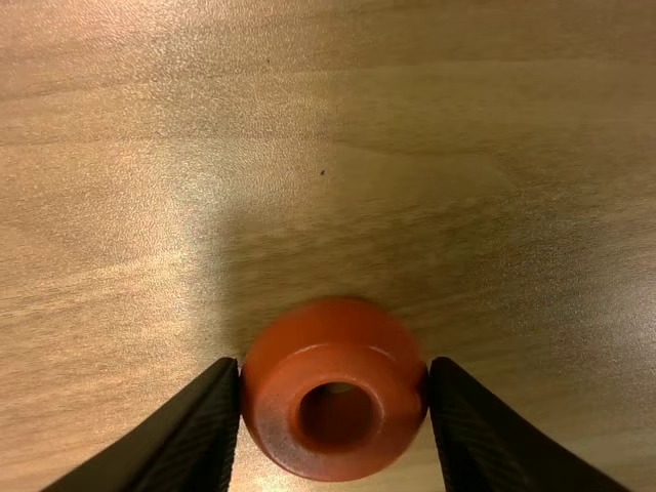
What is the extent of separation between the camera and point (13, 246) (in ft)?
0.30

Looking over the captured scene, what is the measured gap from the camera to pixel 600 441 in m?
0.12

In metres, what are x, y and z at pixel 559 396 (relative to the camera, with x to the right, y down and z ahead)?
(0.064, 0.043, 0.111)

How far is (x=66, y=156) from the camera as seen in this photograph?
0.09 meters

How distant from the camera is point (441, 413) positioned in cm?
8.2

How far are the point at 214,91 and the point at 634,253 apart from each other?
0.11 m

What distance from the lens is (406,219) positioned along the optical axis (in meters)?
0.09

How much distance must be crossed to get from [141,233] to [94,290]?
0.02 meters

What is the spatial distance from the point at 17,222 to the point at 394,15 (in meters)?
0.09

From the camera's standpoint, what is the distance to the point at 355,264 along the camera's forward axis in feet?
0.32

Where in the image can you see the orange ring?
[269,415]

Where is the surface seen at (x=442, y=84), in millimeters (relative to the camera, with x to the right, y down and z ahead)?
(23, -34, 84)

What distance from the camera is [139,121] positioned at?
84mm

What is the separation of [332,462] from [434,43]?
9.0cm

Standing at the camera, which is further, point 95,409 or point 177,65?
point 95,409

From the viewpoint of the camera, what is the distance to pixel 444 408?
83mm
